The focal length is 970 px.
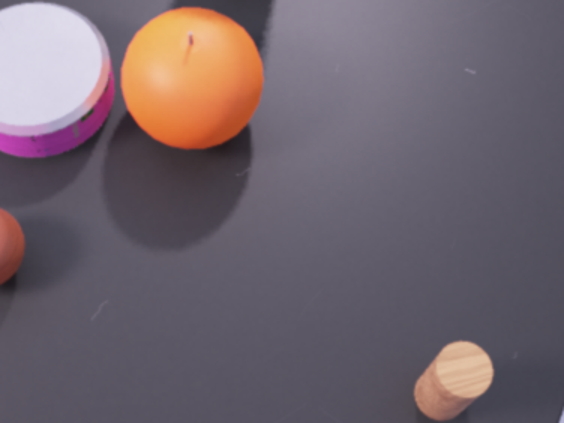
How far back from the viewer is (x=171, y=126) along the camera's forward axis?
1.635ft

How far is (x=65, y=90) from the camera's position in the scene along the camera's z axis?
51.5 cm

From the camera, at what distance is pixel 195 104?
48.9 cm

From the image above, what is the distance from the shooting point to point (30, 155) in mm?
530

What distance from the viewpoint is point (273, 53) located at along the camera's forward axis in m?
0.572

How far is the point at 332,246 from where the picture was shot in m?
0.527

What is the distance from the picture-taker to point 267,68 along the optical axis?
56.8 centimetres

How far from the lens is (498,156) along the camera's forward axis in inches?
21.81

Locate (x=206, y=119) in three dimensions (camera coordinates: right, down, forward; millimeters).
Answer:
(-39, -48, 495)

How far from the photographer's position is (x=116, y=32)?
572 mm
